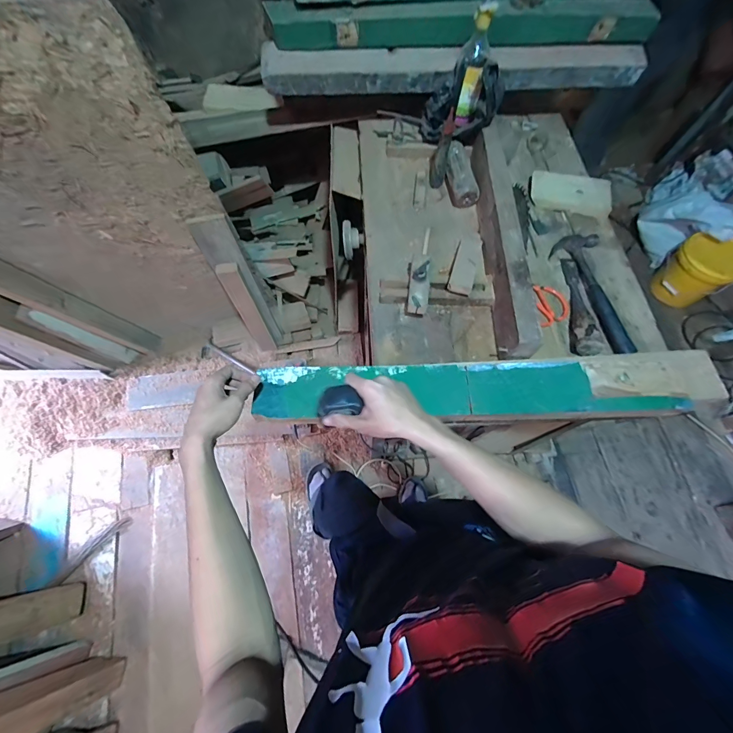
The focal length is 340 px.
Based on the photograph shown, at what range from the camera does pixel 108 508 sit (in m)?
1.32

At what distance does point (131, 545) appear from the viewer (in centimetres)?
130.9

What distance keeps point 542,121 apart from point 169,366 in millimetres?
1590

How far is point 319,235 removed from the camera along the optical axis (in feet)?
5.01

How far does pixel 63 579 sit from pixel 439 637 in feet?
5.31

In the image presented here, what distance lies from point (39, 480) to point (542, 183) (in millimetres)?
2015

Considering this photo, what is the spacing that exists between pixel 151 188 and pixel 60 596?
1328 millimetres

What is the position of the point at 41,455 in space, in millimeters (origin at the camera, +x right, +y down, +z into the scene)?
(-1283, 351, 1345)

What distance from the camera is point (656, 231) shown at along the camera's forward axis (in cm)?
173.2

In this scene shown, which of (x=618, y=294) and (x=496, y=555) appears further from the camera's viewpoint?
(x=618, y=294)

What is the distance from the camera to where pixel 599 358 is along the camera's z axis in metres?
0.60

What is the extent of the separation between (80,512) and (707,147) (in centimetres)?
337.0

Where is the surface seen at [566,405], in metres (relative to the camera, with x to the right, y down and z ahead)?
(0.333, 0.065, 0.567)

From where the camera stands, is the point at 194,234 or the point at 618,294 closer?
the point at 618,294

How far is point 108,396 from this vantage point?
1.38 metres

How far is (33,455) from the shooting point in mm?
1344

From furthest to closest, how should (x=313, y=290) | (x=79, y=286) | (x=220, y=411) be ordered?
(x=313, y=290)
(x=79, y=286)
(x=220, y=411)

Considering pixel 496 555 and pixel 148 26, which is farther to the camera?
pixel 148 26

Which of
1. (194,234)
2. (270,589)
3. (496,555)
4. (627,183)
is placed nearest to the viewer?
(496,555)

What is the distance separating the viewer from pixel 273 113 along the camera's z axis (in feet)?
3.43

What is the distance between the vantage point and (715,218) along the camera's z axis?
1.49m

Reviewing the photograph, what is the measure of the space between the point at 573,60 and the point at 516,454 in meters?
1.25

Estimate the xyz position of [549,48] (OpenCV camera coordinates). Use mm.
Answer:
(451, -785, 842)
